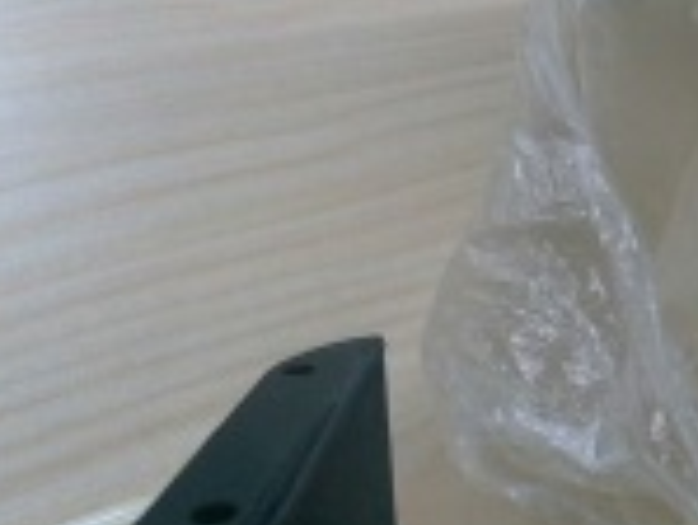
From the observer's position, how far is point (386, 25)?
318mm

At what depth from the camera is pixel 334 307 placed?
24.5cm

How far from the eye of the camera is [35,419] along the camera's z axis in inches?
8.59

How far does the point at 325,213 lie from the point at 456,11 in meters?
0.102

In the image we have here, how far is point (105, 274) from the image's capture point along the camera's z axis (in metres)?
0.243

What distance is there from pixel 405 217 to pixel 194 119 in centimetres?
6.0

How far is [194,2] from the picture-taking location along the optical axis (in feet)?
1.021

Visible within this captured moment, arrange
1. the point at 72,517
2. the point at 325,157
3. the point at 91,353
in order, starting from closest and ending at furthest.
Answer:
the point at 72,517 → the point at 91,353 → the point at 325,157

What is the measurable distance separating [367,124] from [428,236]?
0.042 meters

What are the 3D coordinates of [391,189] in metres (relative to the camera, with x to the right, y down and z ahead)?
(0.012, -0.019, 0.273)

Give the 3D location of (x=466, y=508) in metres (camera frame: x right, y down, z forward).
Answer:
(0.025, 0.052, 0.213)

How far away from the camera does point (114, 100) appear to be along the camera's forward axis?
0.280m

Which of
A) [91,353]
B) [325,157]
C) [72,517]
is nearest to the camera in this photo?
[72,517]

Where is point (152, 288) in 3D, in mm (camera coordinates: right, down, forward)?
(-42, 6, 242)

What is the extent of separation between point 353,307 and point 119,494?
67 millimetres

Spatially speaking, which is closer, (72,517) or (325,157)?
(72,517)

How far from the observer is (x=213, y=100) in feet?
0.936

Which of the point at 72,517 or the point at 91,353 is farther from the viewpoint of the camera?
the point at 91,353

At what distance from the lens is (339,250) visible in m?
0.257

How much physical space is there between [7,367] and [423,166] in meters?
0.114

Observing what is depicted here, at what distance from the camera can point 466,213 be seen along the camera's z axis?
10.68 inches

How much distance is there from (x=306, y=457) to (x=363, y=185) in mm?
194
